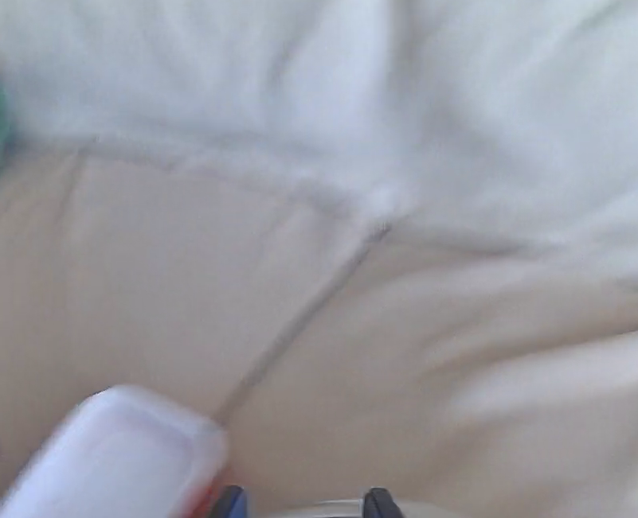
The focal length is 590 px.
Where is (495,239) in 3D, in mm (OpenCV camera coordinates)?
(151, -19, 497)

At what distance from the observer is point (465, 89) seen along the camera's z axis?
52.3cm

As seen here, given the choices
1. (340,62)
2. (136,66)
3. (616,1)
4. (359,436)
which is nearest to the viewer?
(359,436)

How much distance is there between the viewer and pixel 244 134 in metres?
0.692

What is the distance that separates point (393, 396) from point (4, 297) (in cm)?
39.1

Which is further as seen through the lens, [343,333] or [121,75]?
[121,75]

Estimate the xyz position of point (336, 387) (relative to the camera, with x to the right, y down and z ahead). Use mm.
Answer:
(12, 88, 403)

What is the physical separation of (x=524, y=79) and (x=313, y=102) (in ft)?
0.753

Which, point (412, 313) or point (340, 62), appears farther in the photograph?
point (340, 62)

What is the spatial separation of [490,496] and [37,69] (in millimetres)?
866

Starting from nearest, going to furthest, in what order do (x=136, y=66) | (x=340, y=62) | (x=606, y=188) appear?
(x=606, y=188) → (x=340, y=62) → (x=136, y=66)

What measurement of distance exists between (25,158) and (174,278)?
433 millimetres

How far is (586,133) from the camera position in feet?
1.564

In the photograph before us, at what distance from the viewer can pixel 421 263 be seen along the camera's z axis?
0.491 m

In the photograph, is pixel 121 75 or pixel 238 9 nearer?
pixel 238 9

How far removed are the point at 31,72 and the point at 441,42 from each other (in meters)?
0.655

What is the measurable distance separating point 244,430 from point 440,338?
0.152 meters

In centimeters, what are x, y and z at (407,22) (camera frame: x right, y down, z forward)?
(8.3, -22.5, 52.5)

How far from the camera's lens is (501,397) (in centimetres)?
36.3

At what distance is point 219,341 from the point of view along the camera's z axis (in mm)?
464

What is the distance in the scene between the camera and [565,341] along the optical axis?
0.389 meters

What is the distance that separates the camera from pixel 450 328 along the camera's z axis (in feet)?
1.384

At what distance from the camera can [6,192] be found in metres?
0.710
